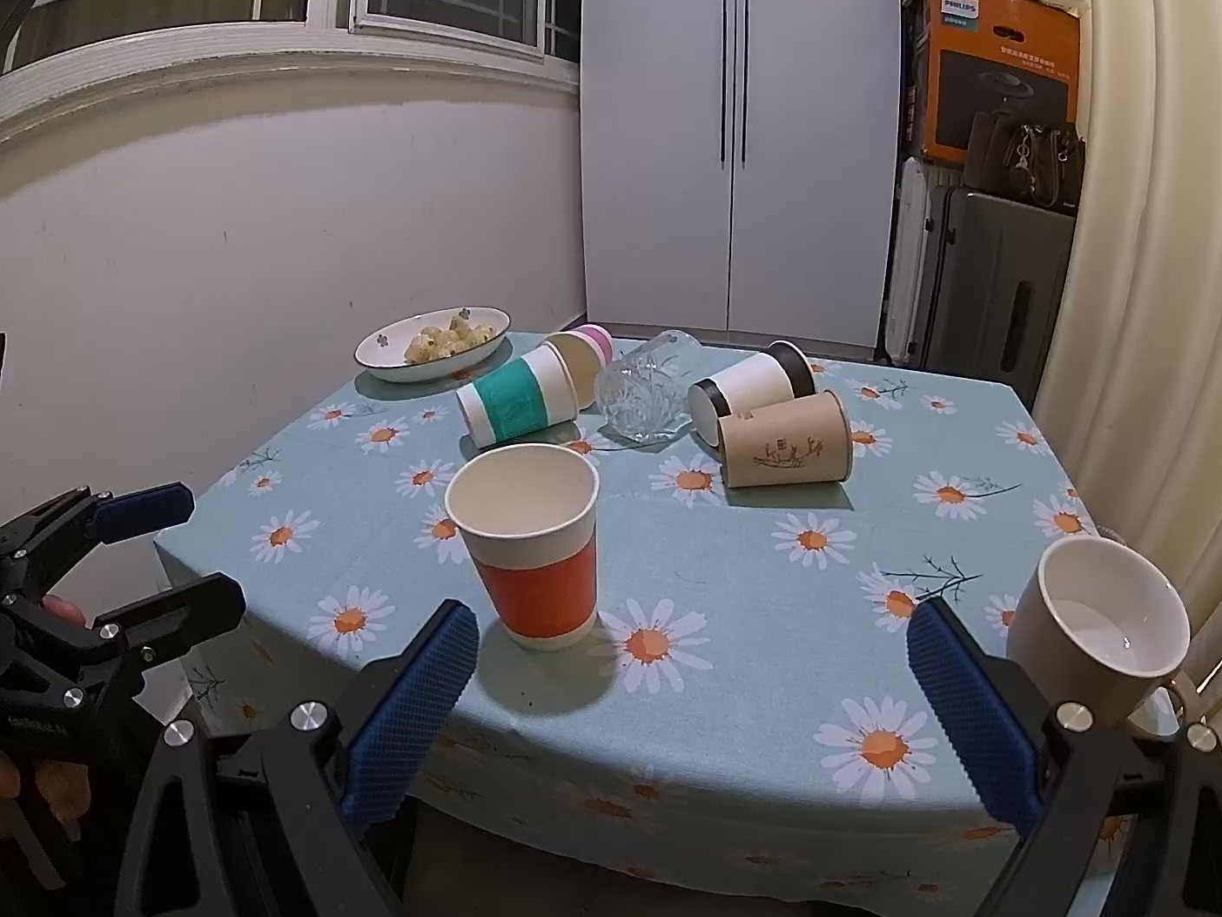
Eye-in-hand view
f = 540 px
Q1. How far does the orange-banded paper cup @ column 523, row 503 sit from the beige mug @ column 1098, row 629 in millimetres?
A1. about 338 mm

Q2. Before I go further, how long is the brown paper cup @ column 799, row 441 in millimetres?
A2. about 88 mm

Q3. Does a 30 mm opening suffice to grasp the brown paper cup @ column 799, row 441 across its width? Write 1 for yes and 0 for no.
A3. 0

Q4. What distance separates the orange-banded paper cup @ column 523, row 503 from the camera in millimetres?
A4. about 268 mm

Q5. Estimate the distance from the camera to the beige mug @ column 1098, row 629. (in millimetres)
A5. about 235 mm

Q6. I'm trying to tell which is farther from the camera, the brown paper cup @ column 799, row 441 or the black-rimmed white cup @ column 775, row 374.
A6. the black-rimmed white cup

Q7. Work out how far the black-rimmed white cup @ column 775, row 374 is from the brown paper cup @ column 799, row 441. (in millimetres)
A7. about 86 mm

